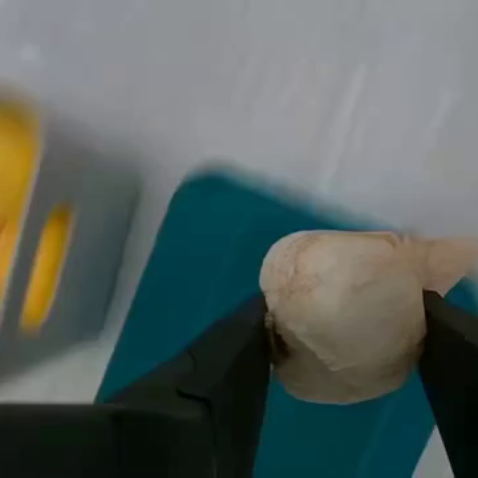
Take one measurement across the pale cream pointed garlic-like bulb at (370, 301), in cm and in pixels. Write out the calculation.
Actual size ≈ 3.9 cm
Edges: (368, 398), (372, 232)
Size in the image = √((372 − 368)² + (398 − 232)²) = 166 px
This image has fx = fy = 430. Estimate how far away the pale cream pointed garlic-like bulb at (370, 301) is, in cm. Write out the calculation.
Depth = focal length × actual size ÷ size in the image = 430 × 3.9 ÷ 166 = 10.1 cm
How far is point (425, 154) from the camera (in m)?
0.221
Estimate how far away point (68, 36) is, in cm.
26.3
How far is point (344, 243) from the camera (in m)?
0.098
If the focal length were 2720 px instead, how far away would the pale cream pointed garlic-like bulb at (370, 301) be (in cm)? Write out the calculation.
Depth = focal length × actual size ÷ size in the image = 2720 × 3.9 ÷ 166 = 63.9 cm
